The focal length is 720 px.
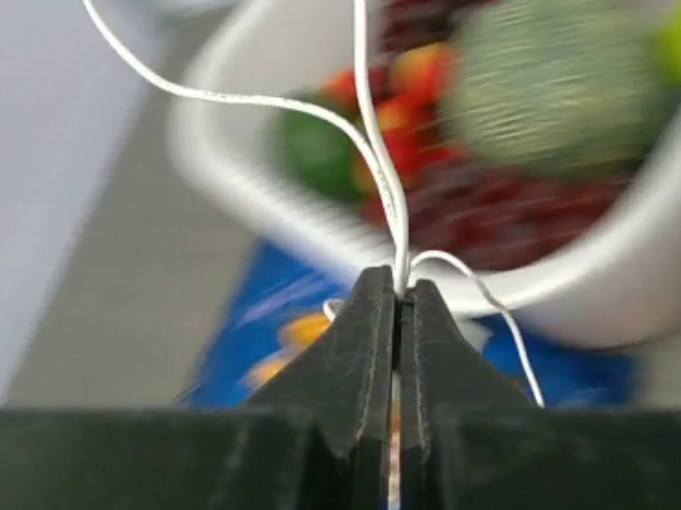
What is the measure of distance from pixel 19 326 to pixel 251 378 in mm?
440

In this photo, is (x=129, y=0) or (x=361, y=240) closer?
(x=361, y=240)

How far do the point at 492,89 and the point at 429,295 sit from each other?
0.842ft

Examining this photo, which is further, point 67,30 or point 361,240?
point 67,30

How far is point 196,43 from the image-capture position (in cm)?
84.4

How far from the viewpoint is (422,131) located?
0.470m

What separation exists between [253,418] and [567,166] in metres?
0.343

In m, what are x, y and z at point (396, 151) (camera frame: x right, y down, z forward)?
(0.037, -0.067, 0.461)

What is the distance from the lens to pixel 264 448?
36 mm

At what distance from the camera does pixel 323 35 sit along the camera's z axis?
52.2 centimetres

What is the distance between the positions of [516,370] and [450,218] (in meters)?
0.089

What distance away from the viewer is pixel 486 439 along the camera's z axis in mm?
34

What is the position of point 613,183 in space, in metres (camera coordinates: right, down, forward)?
(0.125, -0.033, 0.318)

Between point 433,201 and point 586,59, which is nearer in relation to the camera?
point 586,59

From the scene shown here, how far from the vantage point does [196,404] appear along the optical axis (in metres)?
0.523

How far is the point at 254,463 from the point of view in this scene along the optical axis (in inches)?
1.39

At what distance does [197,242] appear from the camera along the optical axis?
662mm

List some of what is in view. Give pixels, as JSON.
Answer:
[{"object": "thin white cable", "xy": [367, 115]}]
